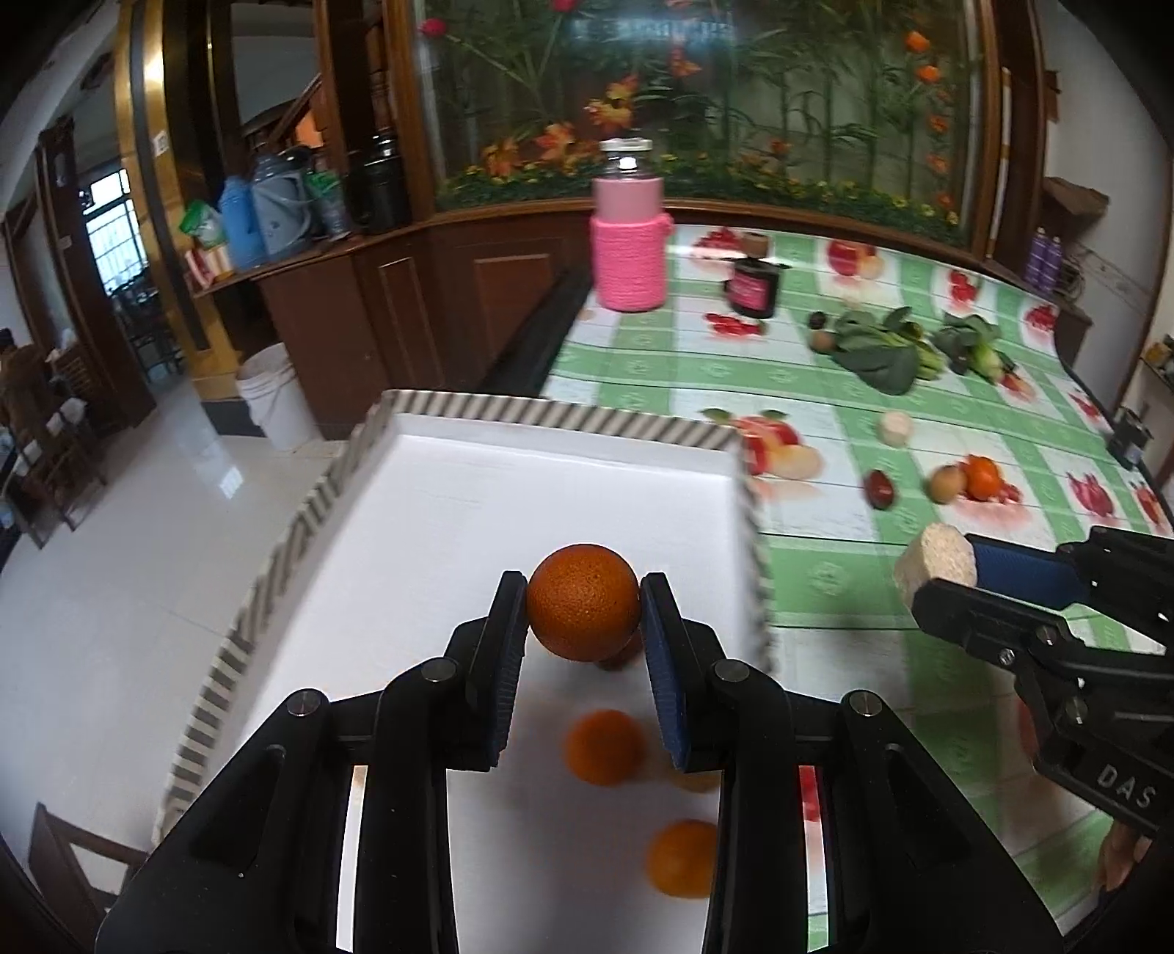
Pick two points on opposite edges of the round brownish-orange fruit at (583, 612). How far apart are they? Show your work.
Physical size ~ 3.1 cm
Endpoints: (583, 544), (583, 661)
Size in pixels = 661 - 544 = 117 px
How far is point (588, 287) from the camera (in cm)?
51.3
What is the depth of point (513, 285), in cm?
128.2
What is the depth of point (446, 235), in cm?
117.3
